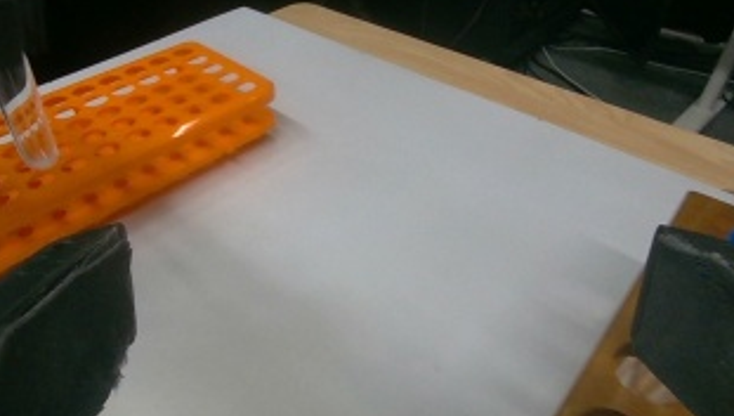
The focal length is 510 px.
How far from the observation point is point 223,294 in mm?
297

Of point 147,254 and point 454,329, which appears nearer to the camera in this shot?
point 454,329

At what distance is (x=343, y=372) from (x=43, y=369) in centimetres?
21.4

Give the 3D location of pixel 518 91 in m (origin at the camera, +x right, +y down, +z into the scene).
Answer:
(0.146, -0.113, 0.511)

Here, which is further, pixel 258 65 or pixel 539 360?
pixel 258 65

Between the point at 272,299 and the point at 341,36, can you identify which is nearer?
the point at 272,299

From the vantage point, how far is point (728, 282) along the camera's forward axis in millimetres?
71

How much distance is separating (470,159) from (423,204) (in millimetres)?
65

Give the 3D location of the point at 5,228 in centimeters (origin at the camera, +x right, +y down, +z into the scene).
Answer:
(-20.9, 1.2, 28.0)

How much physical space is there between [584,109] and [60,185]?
1.427 feet

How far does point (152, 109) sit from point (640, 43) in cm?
160.8

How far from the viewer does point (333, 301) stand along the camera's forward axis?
0.295m

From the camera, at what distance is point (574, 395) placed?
0.163 meters

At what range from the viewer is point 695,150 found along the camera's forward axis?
0.440 m

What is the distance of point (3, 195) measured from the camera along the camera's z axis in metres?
0.294

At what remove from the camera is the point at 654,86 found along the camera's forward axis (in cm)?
173.4

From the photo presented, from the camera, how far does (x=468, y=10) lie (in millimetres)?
1544
